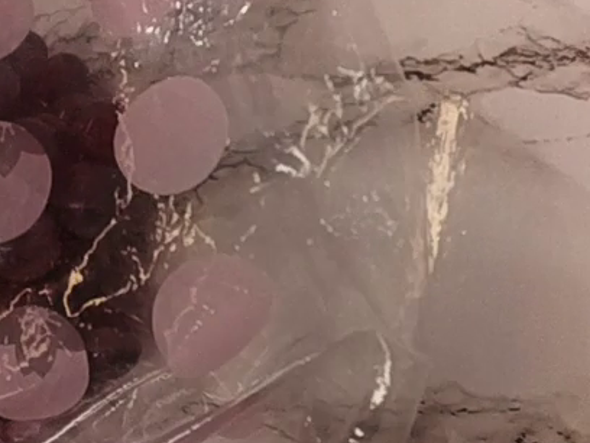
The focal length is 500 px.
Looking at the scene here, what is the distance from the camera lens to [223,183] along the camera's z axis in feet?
0.509

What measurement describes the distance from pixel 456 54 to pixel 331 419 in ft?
0.372

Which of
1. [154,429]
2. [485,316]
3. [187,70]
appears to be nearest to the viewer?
[485,316]

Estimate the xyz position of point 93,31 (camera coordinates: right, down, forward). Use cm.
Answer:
(-8.6, -8.1, 19.1)

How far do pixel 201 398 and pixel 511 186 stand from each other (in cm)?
11.0

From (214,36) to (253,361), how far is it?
0.362ft

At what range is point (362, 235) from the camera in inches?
5.44

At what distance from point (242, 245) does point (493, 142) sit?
80 millimetres

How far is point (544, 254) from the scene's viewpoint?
0.123m

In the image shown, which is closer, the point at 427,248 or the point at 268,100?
the point at 427,248

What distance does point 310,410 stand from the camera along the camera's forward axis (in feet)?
0.434

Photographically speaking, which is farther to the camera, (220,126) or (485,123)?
(220,126)

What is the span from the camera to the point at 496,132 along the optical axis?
5.24 inches

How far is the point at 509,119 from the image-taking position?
0.133 meters

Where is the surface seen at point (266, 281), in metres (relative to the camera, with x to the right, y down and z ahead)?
(-0.008, 0.017, 0.144)

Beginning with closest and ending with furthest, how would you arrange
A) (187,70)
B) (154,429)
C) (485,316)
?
(485,316)
(154,429)
(187,70)

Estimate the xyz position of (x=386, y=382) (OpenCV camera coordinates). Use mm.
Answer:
(25, 43, 128)

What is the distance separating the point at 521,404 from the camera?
0.382 feet

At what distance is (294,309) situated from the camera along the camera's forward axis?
0.458 feet

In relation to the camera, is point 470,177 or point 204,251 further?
point 204,251

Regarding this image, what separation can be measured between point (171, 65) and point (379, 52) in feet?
0.246

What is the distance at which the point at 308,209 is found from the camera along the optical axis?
14.4 cm
